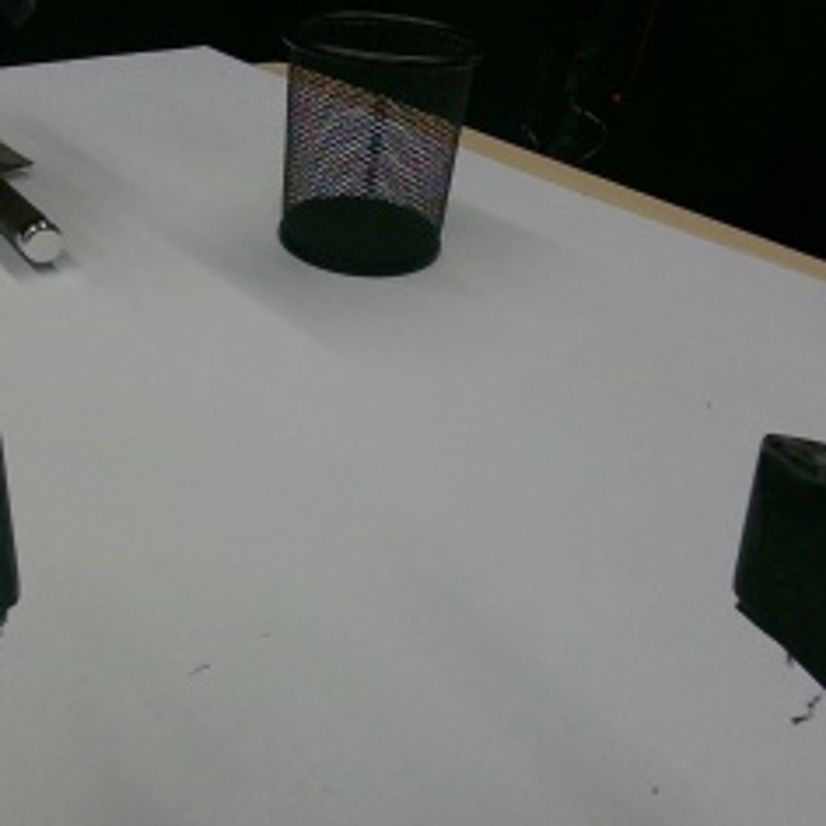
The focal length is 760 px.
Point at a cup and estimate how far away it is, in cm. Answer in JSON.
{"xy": [379, 64], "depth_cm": 30.0}
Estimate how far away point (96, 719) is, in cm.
17.5
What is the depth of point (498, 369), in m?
0.304
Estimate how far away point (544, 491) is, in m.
0.249
